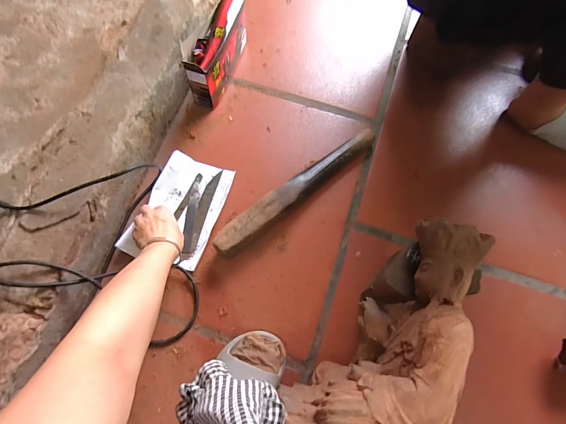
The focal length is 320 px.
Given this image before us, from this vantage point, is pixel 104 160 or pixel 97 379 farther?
pixel 104 160

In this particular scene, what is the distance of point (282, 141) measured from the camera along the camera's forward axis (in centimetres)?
68.2

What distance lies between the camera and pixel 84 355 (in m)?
0.234

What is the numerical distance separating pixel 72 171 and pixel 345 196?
0.492 meters

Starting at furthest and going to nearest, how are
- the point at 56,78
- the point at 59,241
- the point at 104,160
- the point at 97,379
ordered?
the point at 56,78, the point at 104,160, the point at 59,241, the point at 97,379

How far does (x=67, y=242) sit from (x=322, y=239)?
0.423 meters

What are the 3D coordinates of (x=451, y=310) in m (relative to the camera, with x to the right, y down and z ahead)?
(0.193, 0.114, 0.365)

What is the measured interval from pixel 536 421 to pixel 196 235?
2.109 feet

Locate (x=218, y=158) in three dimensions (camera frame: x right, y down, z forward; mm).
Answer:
(-134, -112, 662)

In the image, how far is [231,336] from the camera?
53.3 centimetres

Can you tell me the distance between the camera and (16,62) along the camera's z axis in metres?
0.709

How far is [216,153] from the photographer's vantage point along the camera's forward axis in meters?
0.667

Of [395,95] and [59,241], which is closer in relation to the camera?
[59,241]

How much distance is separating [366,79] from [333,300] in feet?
1.703

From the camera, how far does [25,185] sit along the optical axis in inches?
21.25

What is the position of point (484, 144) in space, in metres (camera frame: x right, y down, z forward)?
(0.440, -0.147, 0.694)

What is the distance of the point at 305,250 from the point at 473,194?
14.47 inches

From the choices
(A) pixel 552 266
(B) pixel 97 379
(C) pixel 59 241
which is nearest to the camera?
(B) pixel 97 379

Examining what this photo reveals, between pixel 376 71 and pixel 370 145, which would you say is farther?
pixel 376 71

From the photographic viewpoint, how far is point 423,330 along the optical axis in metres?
0.360

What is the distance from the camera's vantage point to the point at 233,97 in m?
0.729

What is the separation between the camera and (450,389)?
12.50 inches

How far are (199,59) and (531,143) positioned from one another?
28.39 inches
